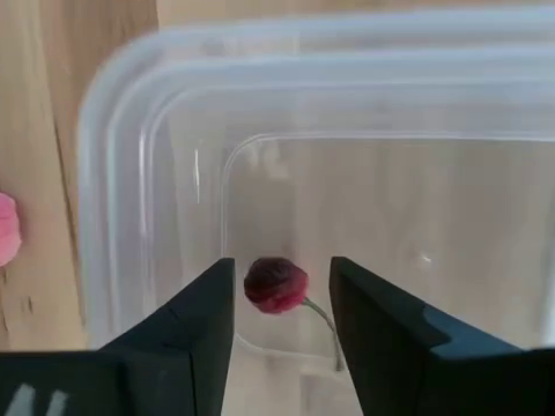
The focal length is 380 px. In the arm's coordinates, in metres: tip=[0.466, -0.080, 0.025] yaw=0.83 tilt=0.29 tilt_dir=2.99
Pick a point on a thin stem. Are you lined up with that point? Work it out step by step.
Thin stem: pixel (309, 304)
Spot straight below the gripper: (287, 261)
Offset right in the picture ≈ 0.008 m
Offset up in the picture ≈ -0.017 m
Picture right, in the arm's axes = (cos(yaw), sin(yaw)) = (cos(0.83), sin(0.83)) = (0.675, 0.738)
Picture up, in the arm's axes = (-sin(yaw), cos(yaw)) = (-0.738, 0.675)
Move = offset right × picture right + offset up × picture up = 0.008 × (0.675, 0.738) + (-0.017) × (-0.738, 0.675) = (0.018, -0.006) m
New position = tip + move = (0.466, -0.080) + (0.018, -0.006) = (0.484, -0.086) m
Length of the move = √(0.018² + (-0.006)²) = 0.019 m
Lined up (within 0.02 m)? 0.019 < 0.02, so yes
